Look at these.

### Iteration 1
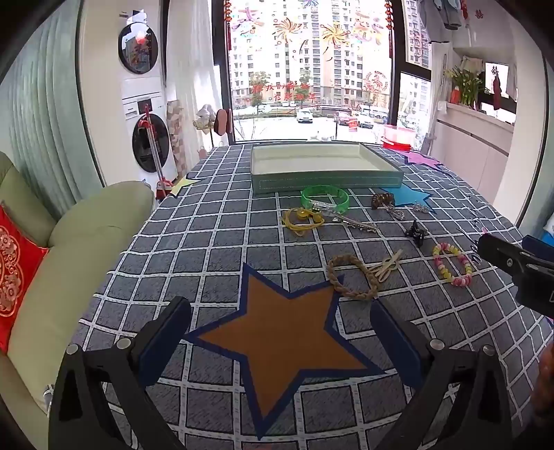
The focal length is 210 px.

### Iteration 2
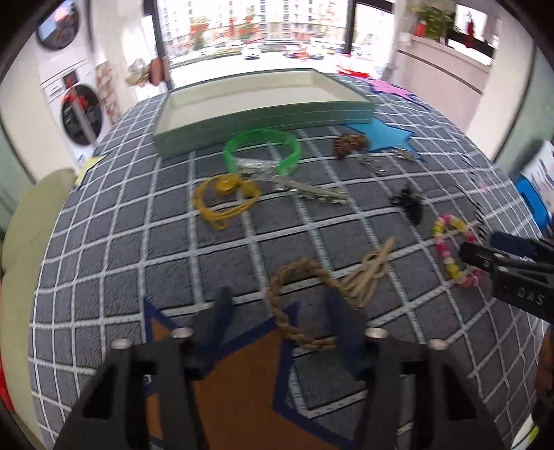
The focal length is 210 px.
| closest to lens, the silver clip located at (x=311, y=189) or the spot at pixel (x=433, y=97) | The silver clip located at (x=311, y=189). |
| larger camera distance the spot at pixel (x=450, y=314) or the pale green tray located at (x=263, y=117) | The pale green tray located at (x=263, y=117). |
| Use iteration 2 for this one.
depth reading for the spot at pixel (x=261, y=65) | 1.546m. |
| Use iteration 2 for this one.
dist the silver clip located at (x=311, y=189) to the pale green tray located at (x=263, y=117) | 0.109m. |
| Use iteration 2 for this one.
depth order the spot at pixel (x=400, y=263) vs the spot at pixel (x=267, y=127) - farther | The spot at pixel (x=267, y=127). |
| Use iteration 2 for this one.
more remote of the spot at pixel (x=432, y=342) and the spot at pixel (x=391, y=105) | The spot at pixel (x=391, y=105). |
